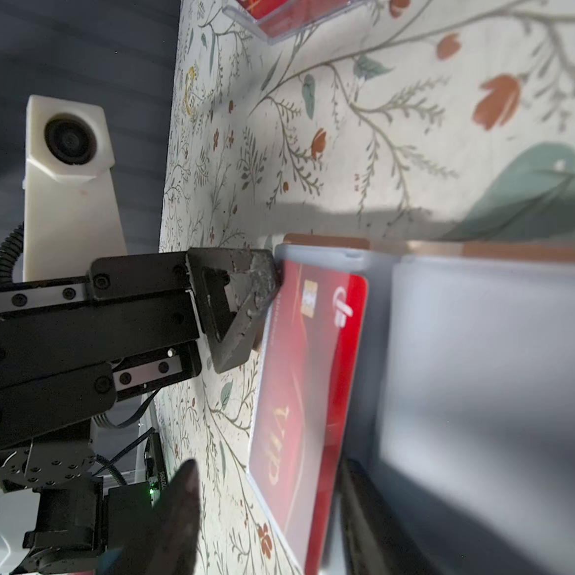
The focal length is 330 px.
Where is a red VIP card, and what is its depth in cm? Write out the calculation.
Location: (315, 317)
Edges: (279, 531), (324, 268)
Apparent size = sqrt((324 - 279)^2 + (531 - 268)^2) = 267 px
Actual size: about 8.5 cm
Depth = focal length * actual size / apparent size = 330 * 8.5 / 267 = 10.5 cm
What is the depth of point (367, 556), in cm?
7.3
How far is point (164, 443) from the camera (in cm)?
44.7
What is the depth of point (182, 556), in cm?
7.4
